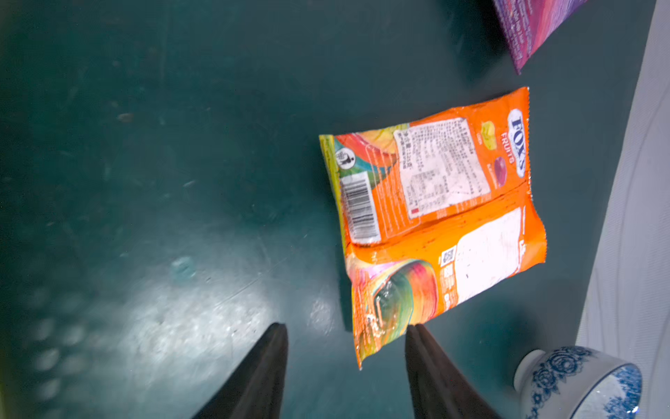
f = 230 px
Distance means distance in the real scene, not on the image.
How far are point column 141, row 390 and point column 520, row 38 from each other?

Best guess: 29.9 cm.

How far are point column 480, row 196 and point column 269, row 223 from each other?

Best guess: 13.5 cm.

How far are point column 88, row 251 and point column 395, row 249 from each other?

Best guess: 15.3 cm.

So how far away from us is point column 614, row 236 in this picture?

Close to 26.4 cm.

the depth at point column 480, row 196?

It's about 15.5 cm away.

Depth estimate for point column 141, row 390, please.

That's 12.8 cm.

